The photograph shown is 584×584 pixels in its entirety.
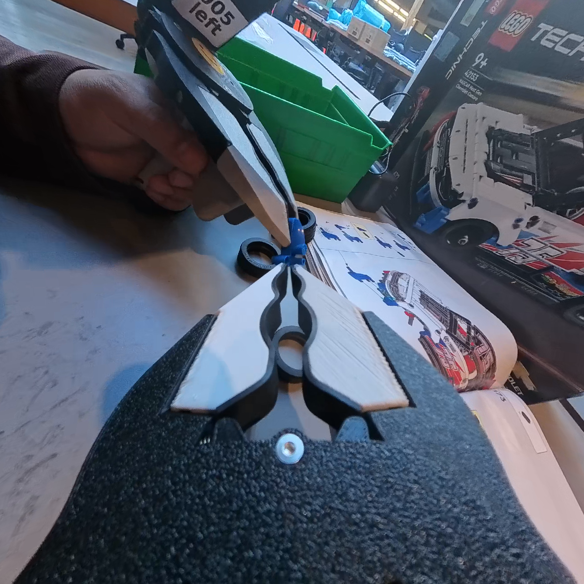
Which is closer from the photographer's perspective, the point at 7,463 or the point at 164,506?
the point at 164,506

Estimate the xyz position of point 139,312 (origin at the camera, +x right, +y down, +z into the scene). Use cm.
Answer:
(-10.7, 1.4, 17.2)

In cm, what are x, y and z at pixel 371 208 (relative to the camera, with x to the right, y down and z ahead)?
(13.0, -13.7, 40.2)

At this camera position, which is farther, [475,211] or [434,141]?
[434,141]

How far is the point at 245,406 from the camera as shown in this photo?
6.7cm

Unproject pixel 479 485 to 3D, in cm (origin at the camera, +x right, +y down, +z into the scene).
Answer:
(3.8, 3.9, 5.0)

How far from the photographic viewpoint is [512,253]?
274mm

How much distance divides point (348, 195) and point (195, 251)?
0.954 feet

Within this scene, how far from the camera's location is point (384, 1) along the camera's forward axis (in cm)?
405.5

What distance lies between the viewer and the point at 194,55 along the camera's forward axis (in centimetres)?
14.9

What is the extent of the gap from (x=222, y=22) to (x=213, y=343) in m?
0.218

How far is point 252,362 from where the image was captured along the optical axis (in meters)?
0.076

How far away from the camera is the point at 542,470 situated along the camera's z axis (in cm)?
20.7

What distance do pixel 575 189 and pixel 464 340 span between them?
17.9 centimetres

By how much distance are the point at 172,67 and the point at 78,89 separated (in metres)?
0.075

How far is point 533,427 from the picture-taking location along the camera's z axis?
0.749 feet

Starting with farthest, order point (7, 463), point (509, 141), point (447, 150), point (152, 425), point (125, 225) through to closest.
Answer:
point (447, 150), point (509, 141), point (125, 225), point (7, 463), point (152, 425)

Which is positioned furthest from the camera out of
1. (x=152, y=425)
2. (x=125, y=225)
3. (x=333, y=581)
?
(x=125, y=225)

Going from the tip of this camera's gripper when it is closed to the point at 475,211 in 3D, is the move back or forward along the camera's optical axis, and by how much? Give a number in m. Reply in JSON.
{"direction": "forward", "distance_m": 0.157}

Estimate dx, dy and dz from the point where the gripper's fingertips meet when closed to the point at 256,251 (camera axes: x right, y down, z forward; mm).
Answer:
(-36, -28, 98)

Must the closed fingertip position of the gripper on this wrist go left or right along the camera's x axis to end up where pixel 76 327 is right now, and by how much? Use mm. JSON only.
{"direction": "left", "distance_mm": 133}

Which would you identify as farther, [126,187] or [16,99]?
[126,187]

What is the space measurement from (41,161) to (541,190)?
1.484 feet

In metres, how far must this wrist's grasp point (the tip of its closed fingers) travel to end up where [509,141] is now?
0.322

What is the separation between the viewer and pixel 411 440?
57 mm

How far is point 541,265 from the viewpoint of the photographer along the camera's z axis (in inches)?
9.92
